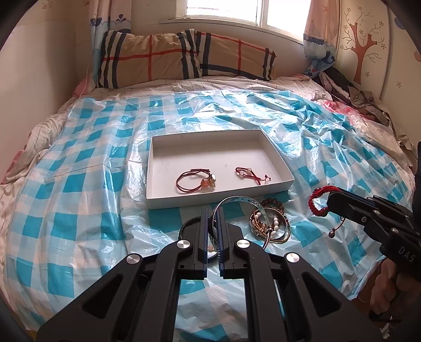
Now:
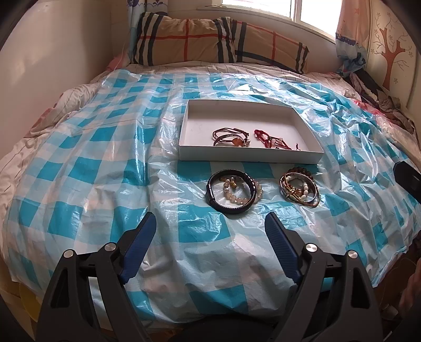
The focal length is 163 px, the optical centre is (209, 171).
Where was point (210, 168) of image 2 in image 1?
[180, 215]
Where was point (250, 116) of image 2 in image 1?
[216, 146]
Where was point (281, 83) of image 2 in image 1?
[248, 96]
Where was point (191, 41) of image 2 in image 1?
[154, 59]
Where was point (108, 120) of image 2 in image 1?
[76, 165]
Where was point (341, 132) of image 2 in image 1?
[313, 146]
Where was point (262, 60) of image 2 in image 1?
[228, 71]
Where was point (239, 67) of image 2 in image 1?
[205, 82]
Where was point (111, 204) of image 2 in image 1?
[97, 262]
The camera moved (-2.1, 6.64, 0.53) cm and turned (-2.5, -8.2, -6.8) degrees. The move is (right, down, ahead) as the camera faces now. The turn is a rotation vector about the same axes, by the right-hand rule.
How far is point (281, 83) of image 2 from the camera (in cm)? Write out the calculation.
In image 1: (248, 96)
Lens distortion: too large to triangulate
Depth by eye: about 64.9 cm
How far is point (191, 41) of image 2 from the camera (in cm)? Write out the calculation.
In image 1: (154, 59)
Lens distortion: too large to triangulate
Depth by eye: about 72.4 cm
